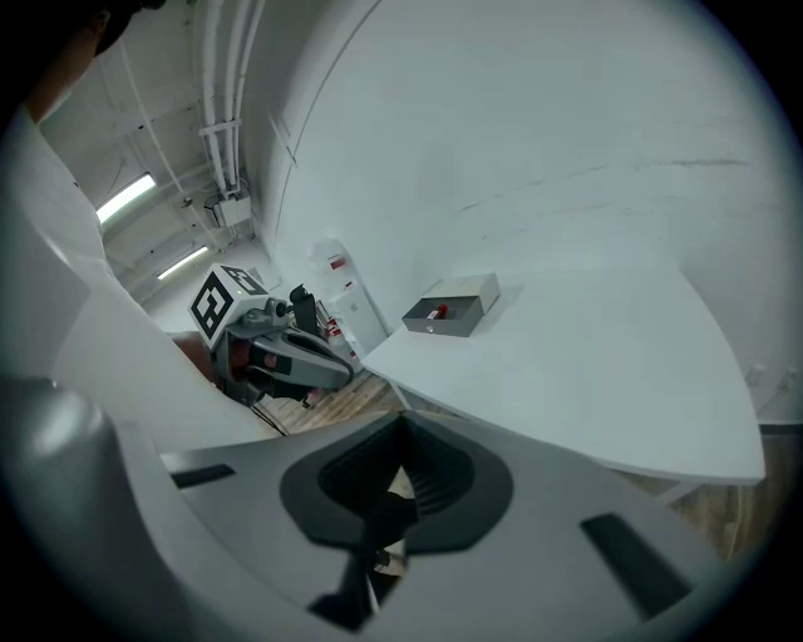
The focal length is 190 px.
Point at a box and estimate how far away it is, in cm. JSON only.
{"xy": [469, 297], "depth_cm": 50.4}
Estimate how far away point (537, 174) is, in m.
0.39
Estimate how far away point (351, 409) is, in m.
1.37
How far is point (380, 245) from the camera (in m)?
1.02
